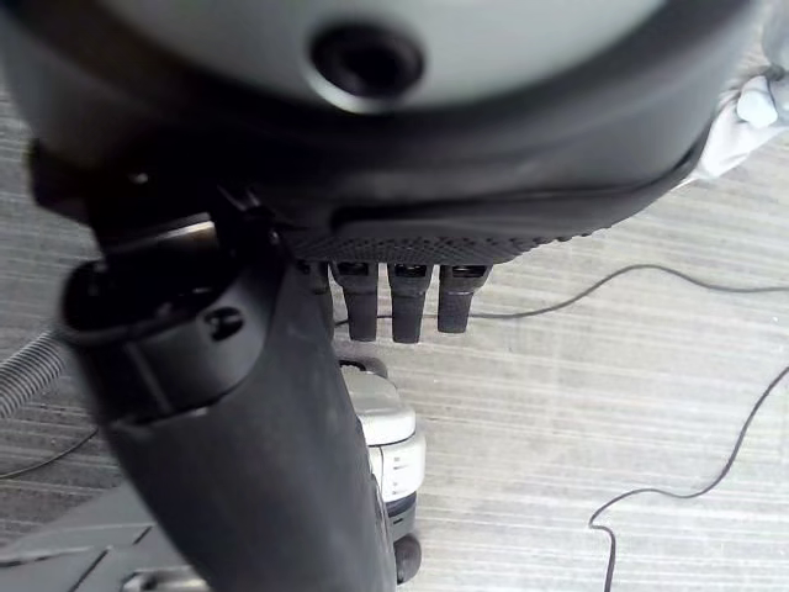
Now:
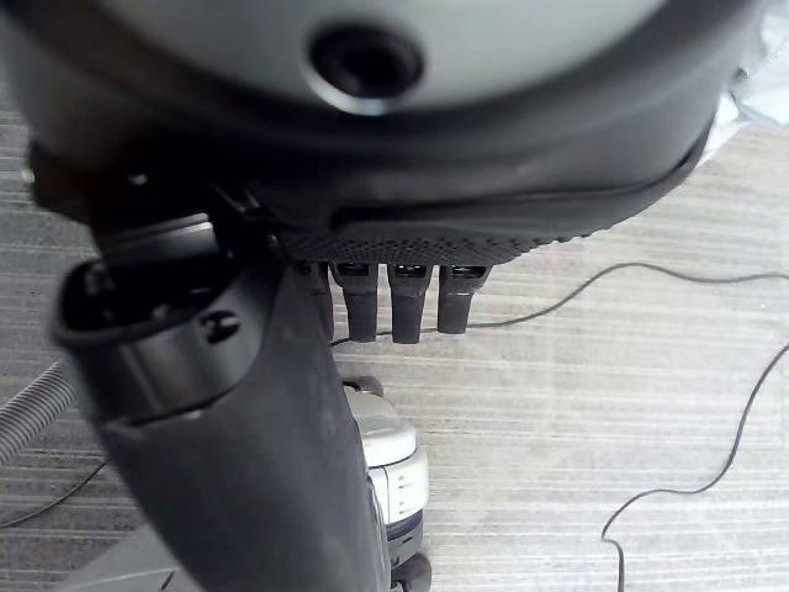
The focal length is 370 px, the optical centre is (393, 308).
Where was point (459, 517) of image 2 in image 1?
[452, 504]
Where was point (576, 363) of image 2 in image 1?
[582, 361]
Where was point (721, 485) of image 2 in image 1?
[715, 493]
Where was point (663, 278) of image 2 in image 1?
[679, 283]
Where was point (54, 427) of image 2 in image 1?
[57, 383]
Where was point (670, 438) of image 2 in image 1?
[668, 443]
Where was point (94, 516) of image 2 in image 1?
[92, 474]
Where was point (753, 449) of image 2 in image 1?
[751, 461]
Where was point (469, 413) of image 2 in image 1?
[470, 403]
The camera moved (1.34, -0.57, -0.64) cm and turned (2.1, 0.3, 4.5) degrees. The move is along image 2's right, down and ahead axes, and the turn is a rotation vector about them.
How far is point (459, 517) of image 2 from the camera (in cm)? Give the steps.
Same point in image 1: (452, 504)
Lens distortion: small
Without the rotation = (452, 504) rotated by (-2.1, -0.3, -4.5) degrees = (467, 516)
Shift in x = 467 - 459 = 8 px, too small to triangulate
Depth ≈ 65.9 cm
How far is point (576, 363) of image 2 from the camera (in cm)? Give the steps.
Same point in image 1: (582, 361)
Lens distortion: small
Without the rotation = (582, 361) rotated by (-2.1, -0.3, -4.5) degrees = (585, 360)
Shift in x = 585 - 576 = 9 px, too small to triangulate
Depth ≈ 69.0 cm
